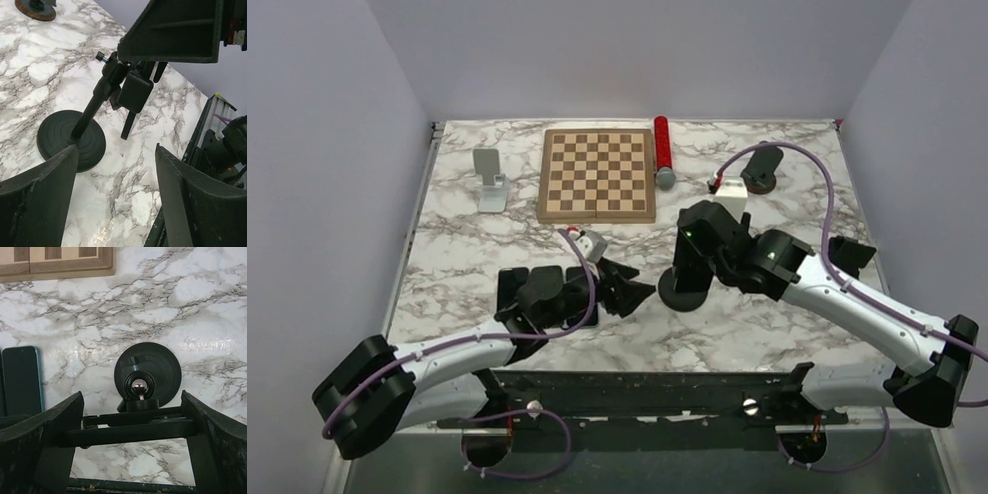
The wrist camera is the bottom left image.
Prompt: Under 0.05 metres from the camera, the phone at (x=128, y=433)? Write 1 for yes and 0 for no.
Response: 0

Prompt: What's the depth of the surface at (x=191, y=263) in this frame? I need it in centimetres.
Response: about 32.8 centimetres

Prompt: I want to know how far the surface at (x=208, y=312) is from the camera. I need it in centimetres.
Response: about 32.4 centimetres

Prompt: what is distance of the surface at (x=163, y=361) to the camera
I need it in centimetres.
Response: about 32.6 centimetres

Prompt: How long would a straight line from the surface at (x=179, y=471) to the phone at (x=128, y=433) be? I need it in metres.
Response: about 0.282 metres

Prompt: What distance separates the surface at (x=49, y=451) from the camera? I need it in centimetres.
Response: about 9.7 centimetres

